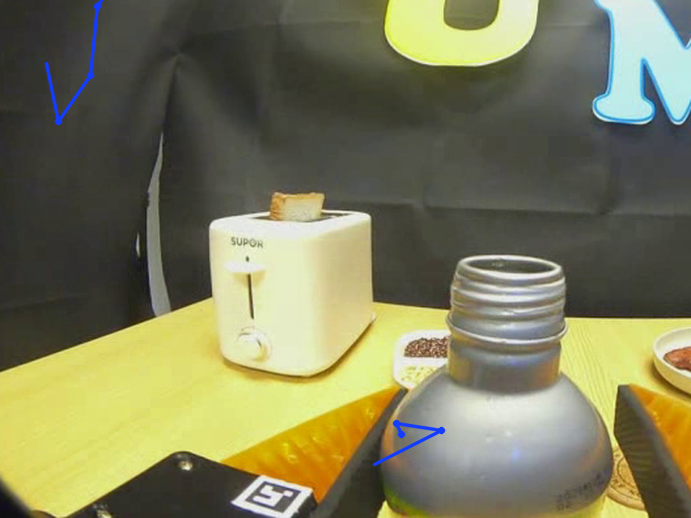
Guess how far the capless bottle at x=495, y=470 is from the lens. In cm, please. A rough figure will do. ~9 cm
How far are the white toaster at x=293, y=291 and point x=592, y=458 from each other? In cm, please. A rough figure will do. ~30 cm
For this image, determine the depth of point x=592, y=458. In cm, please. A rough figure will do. ~9 cm
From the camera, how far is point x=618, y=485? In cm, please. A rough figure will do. ~18 cm
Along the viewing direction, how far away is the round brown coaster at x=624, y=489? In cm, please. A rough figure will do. ~18 cm
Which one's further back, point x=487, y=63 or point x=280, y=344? point x=487, y=63
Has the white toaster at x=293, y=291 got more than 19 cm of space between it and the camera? yep
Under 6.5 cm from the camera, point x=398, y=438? nope
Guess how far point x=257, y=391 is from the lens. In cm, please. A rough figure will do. ~36 cm
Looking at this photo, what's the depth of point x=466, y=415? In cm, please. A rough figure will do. ~10 cm
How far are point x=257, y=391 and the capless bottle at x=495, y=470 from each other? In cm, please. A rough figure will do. ~31 cm
